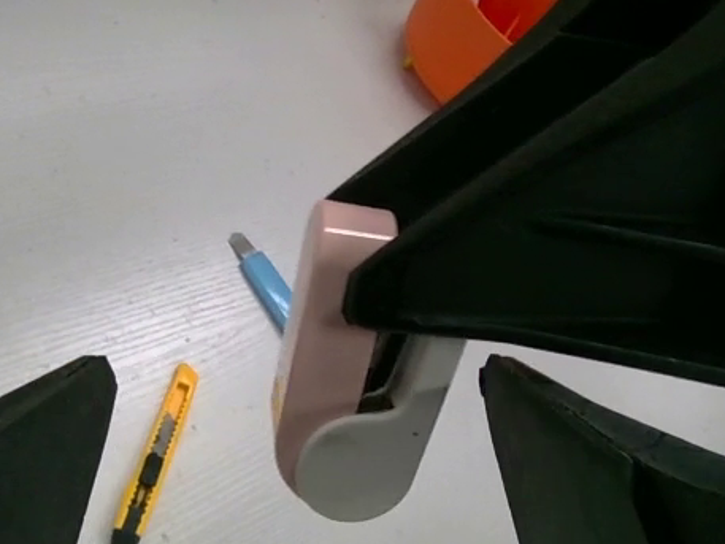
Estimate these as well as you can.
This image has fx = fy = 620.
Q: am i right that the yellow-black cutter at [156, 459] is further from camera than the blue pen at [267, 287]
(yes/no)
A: no
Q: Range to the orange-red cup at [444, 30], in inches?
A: The depth is 19.1 inches.
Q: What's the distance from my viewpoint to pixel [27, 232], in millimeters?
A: 330 millimeters from the camera.
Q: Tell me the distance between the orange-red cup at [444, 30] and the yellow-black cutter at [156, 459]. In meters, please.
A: Around 0.370 meters.
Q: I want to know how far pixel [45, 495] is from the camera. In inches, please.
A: 4.3 inches, roughly.
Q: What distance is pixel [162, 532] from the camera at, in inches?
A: It's 11.8 inches away.
